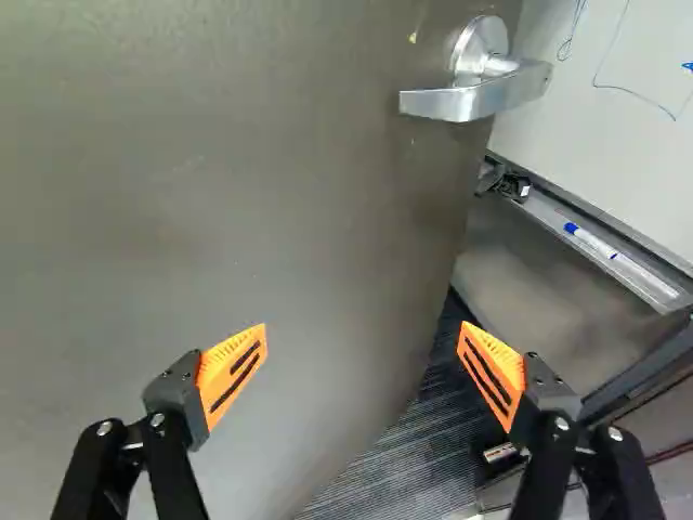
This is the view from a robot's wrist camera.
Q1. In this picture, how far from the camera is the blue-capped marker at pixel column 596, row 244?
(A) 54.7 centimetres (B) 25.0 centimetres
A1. (A)

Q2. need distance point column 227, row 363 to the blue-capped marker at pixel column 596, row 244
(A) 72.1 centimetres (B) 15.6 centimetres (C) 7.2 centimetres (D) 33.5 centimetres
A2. (A)

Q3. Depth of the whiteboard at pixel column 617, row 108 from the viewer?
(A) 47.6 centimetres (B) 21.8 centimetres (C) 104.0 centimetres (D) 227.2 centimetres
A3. (A)

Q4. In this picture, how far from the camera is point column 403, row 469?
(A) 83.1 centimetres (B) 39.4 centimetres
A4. (A)

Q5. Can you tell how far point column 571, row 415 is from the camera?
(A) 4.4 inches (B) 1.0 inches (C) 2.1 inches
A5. (A)

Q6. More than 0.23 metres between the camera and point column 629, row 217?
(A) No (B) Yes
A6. (B)

